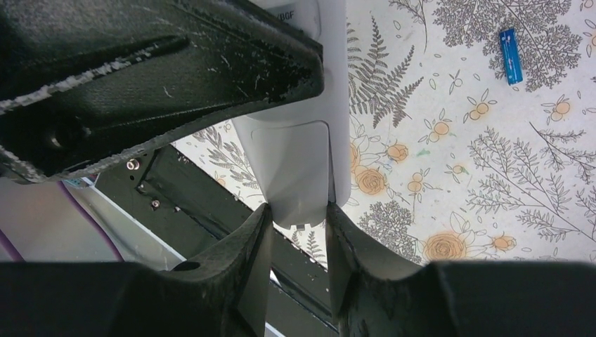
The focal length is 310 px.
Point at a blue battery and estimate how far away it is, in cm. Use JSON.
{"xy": [507, 34], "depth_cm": 23.7}
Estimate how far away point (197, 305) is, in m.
0.048
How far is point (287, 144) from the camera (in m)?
0.113
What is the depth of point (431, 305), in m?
0.034
